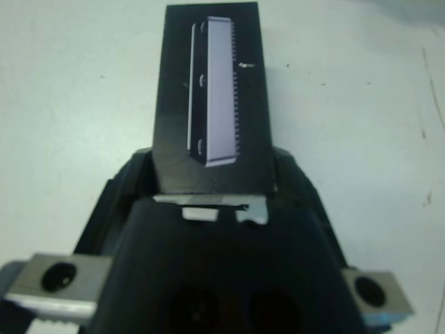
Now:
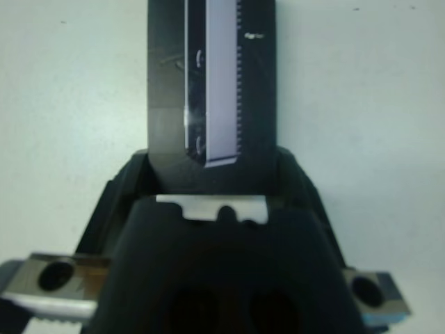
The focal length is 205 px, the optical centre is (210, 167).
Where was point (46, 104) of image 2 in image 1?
[85, 150]
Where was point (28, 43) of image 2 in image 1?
[76, 104]
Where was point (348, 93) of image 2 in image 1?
[308, 153]
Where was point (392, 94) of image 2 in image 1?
[342, 155]
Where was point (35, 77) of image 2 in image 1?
[79, 130]
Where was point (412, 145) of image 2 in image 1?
[359, 194]
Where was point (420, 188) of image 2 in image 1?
[368, 228]
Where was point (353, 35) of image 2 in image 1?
[312, 112]
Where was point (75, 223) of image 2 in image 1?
hidden
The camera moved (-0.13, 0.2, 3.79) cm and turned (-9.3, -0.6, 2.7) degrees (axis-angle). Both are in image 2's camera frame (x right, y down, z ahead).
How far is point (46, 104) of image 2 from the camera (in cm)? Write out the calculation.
Match in image 1: (85, 150)
Lens distortion: small
With the camera's turn undone = (85, 150) rotated by (9.3, 0.6, -2.7) degrees = (83, 122)
Parallax in x = 83 - 46 = 37 px
Pixels from centre = 83 - 210 = -127 px
Depth = (focal length * move right - pixels from centre * move ahead) / parallax = (205 * (-0.13) - (-127) * 3.79) / 37 = (-26.65 - (-481.33)) / 37 = 454.68 / 37 = 12.3 cm
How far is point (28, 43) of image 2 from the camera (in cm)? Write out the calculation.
Match in image 1: (76, 104)
Lens distortion: too large to triangulate
Estimated depth ≈ 11.6 cm
